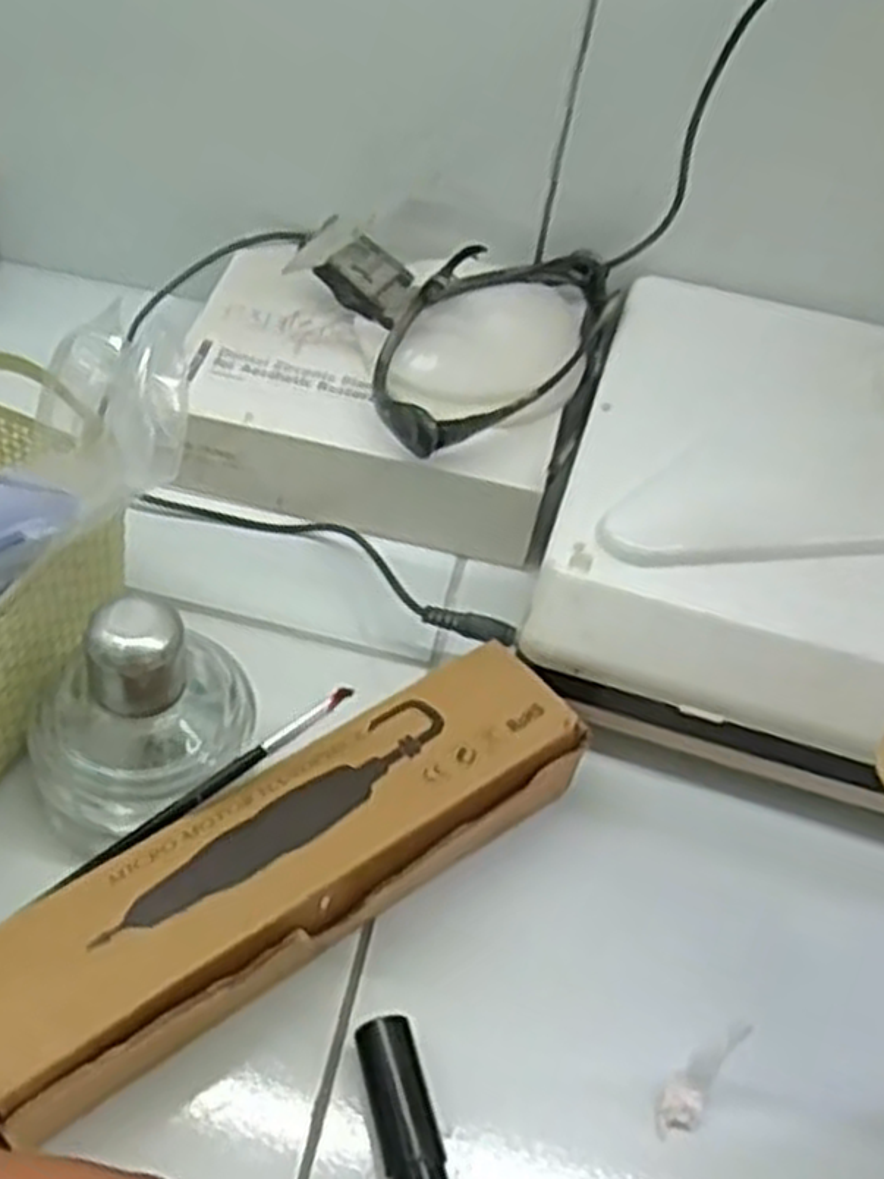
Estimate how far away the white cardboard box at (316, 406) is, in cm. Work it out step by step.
Edges: (189, 339), (556, 440)
Real size ≈ 16.8 cm
Apparent size = √((556 - 189)² + (440 - 339)²) = 381 px
Focal length ≈ 1120 px
Distance = focal length × real size / apparent size = 1120 × 16.8 / 381 = 49.4 cm
